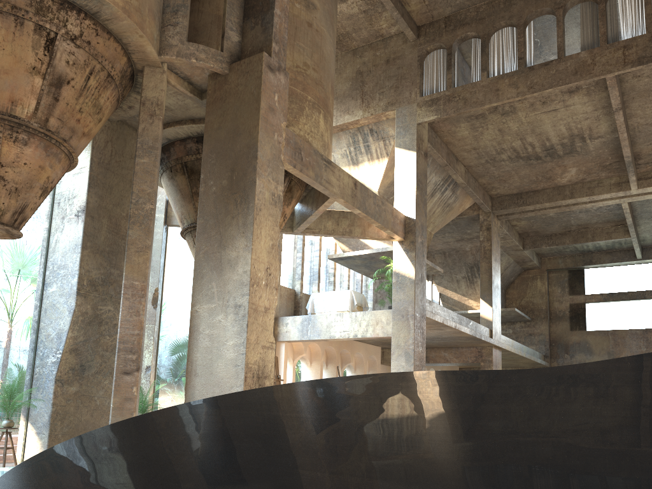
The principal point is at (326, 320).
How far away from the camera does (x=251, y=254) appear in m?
7.58

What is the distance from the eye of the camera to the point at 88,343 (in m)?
9.52

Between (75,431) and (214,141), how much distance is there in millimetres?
5315

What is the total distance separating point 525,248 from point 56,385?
836 inches

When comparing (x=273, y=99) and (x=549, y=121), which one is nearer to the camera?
(x=273, y=99)

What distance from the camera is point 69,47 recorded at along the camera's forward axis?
7183mm

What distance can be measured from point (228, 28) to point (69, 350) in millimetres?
5701

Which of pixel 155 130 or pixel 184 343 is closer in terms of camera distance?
pixel 155 130

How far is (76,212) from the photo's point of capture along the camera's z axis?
957 cm

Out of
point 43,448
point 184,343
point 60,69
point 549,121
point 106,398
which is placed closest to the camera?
point 60,69

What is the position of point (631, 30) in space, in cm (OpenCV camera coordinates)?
(670, -636, 1228)

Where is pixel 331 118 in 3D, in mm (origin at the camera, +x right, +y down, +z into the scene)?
(114, -4240, 11741)

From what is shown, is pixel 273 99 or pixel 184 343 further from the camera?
pixel 184 343

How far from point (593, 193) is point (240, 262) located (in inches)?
609

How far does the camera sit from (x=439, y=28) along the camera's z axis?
14502 mm

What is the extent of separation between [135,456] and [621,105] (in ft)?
51.1

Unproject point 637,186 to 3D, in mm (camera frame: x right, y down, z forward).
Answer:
(9927, -4274, 17859)

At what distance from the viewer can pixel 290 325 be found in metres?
16.1

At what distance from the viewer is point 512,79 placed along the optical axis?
1321 cm

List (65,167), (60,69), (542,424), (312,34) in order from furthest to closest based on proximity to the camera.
(312,34), (65,167), (60,69), (542,424)

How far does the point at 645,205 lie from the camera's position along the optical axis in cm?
2091

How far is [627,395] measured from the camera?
0.83 m

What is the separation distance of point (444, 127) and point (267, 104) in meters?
9.01
